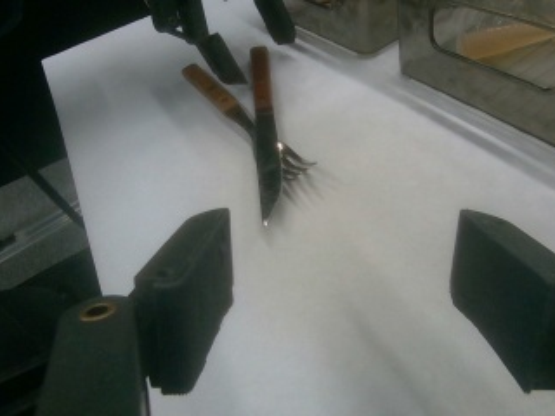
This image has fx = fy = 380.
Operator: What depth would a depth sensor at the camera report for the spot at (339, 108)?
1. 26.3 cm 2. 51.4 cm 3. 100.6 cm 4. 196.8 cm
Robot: 1
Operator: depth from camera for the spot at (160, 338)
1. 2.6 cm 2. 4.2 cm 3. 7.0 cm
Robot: 3
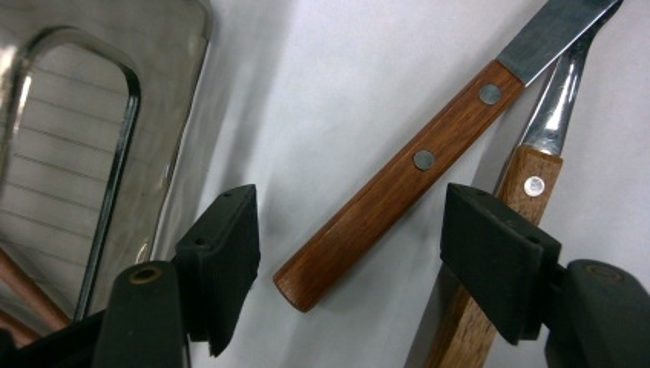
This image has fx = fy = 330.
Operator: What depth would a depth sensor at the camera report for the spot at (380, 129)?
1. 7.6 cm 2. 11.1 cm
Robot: 2
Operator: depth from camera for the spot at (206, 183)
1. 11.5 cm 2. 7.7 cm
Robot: 1
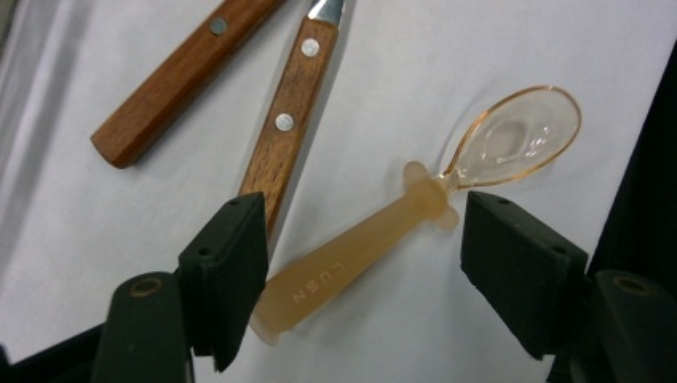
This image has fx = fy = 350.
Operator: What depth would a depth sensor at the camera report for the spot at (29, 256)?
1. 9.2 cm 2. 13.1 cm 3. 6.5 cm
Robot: 2
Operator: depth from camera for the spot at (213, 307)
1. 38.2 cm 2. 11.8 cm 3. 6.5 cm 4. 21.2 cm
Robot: 3
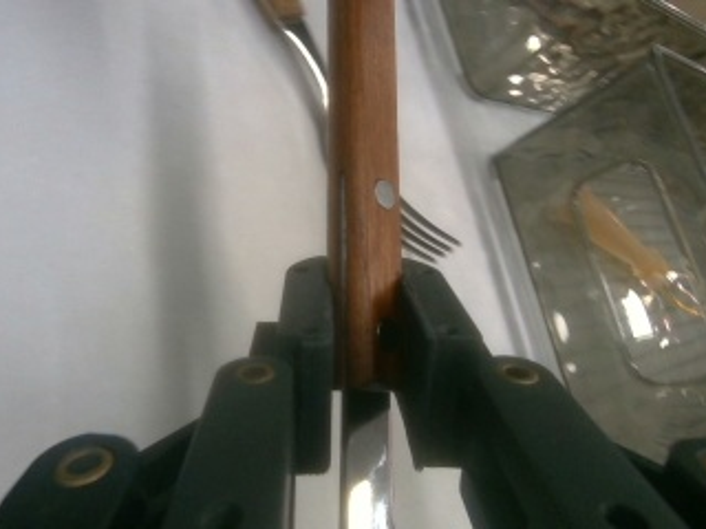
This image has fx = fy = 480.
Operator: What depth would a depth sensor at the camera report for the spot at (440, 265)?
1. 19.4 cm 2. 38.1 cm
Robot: 1
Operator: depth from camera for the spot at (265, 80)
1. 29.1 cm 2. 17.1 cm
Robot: 2
